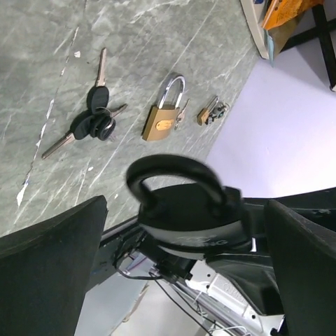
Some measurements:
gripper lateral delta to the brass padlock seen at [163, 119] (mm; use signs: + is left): 43
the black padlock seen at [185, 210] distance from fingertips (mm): 17
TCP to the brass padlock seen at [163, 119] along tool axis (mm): 224
